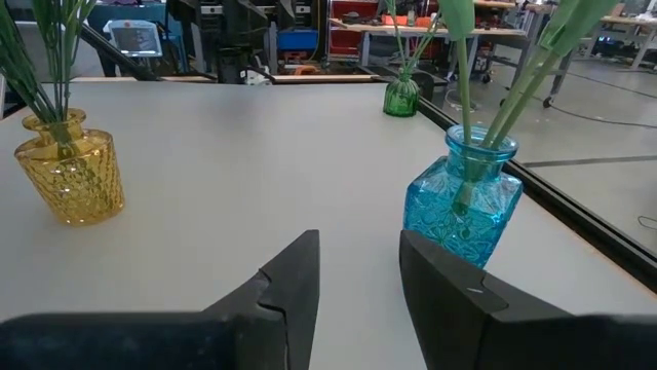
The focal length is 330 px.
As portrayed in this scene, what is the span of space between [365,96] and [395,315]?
55.3cm

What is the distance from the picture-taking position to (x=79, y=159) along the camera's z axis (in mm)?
289

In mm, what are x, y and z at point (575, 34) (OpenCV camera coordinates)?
(115, -72, 154)

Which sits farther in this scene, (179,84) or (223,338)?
(179,84)

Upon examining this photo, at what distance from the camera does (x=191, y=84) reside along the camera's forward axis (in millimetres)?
706

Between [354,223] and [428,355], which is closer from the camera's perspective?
[428,355]

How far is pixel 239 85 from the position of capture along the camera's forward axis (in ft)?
2.352

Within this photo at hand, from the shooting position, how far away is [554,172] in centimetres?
233.2

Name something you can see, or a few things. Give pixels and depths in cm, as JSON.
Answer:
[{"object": "blue vase", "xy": [463, 209], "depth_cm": 21.3}]

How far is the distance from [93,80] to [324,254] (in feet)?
2.335

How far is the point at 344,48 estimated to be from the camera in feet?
13.353

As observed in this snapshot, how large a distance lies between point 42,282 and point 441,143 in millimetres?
509

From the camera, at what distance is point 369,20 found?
325.2cm

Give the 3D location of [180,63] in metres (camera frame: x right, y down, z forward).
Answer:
(-1.219, -1.007, 2.675)

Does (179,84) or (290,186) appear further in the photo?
(179,84)

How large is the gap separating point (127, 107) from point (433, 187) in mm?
575

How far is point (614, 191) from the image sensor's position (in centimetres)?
214.3

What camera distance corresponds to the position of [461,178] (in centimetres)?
21.9
